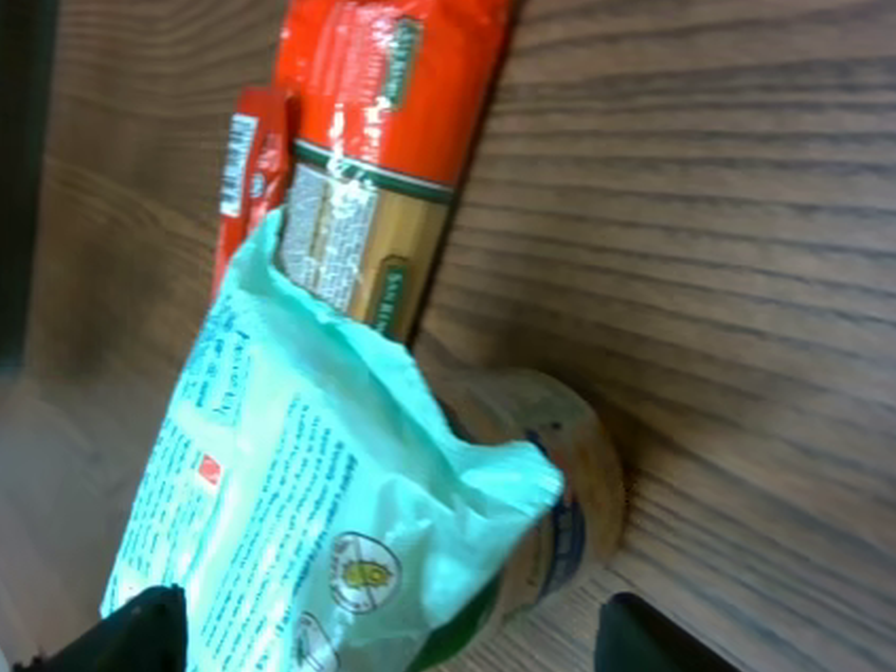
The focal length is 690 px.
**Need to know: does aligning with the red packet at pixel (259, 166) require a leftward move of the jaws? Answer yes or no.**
yes

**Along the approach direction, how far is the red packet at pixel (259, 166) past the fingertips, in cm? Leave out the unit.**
15.5

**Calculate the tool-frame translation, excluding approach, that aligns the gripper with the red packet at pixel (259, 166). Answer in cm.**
left by 4.5 and up by 3.9

